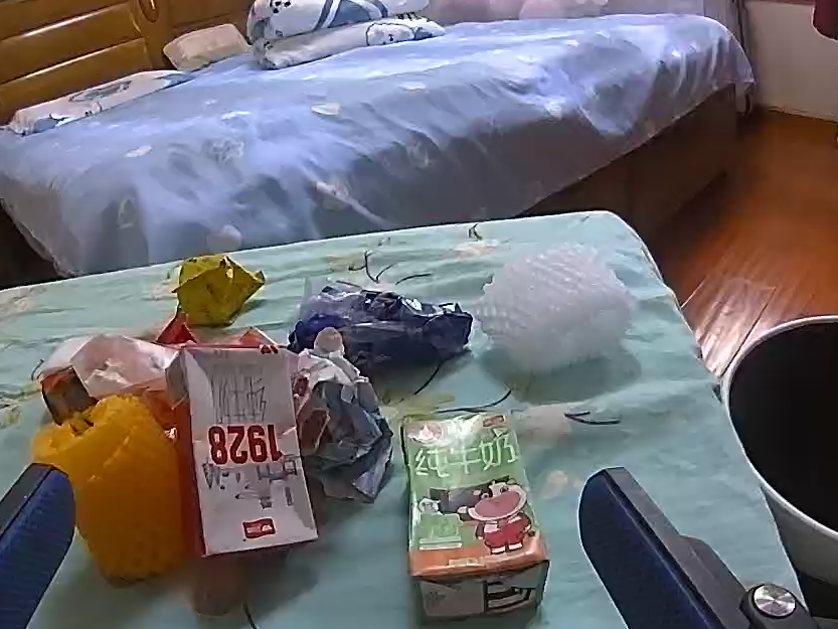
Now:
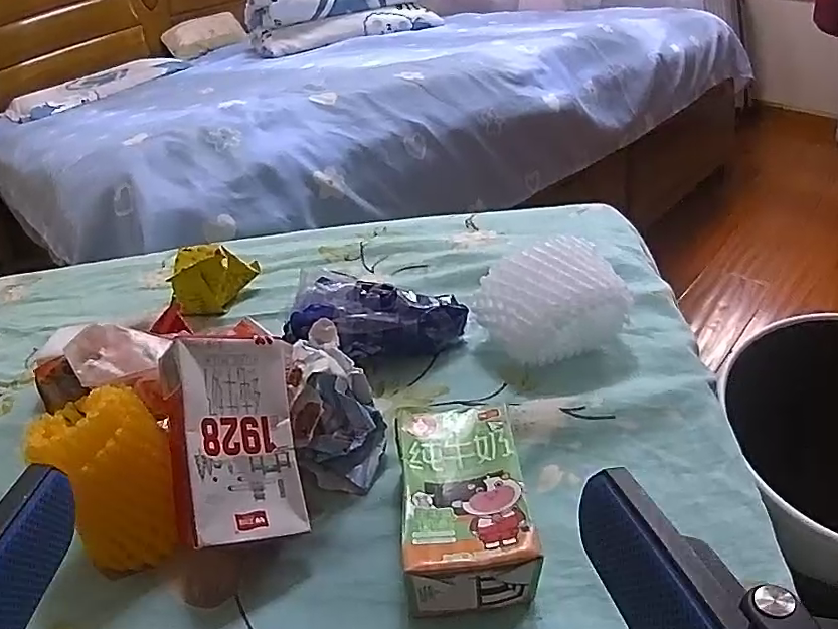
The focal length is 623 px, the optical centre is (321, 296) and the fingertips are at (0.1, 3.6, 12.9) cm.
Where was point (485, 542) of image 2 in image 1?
[491, 547]
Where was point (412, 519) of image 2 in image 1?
[419, 525]
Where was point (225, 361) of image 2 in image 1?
[232, 371]
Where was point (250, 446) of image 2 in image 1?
[257, 454]
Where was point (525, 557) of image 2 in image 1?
[531, 561]
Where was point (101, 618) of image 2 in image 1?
[109, 626]
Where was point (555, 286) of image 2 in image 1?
[559, 292]
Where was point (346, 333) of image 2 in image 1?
[351, 342]
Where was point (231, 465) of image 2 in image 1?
[239, 473]
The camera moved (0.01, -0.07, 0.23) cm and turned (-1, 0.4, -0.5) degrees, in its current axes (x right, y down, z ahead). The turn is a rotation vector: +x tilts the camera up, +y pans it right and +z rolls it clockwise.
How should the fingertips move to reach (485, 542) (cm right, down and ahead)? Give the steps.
Same point in image 1: (491, 547)
Lens distortion: too large to triangulate
Depth by eye ≈ 18.9 cm
Right of the camera ≈ 5.4 cm
Down from the camera ≈ 8.1 cm
Offset = (right, down, depth) − fingertips = (5.4, 8.1, 18.9) − (0.1, 3.6, 12.9) = (5.3, 4.5, 6.0) cm
Between the fingers? no
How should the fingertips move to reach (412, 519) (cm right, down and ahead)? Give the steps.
Same point in image 1: (419, 525)
Lens distortion: small
With the camera's turn undone = (419, 525) rotated by (1, -0.4, 0.5) degrees = (412, 513)
Disparity in y = 513 − 519 = -6 px, too small to triangulate
Depth by eye ≈ 20.5 cm
Right of the camera ≈ 3.2 cm
Down from the camera ≈ 7.7 cm
Offset = (right, down, depth) − fingertips = (3.2, 7.7, 20.5) − (0.1, 3.6, 12.9) = (3.1, 4.1, 7.6) cm
Between the fingers? no
